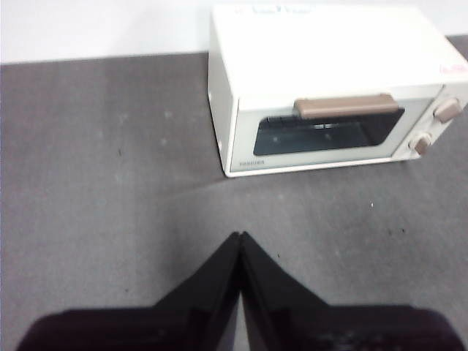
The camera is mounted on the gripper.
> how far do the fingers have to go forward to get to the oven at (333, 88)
0.336 meters
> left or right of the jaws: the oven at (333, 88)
Right
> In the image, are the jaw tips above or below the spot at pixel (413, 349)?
Above
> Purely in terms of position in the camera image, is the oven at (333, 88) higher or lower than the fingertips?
Higher
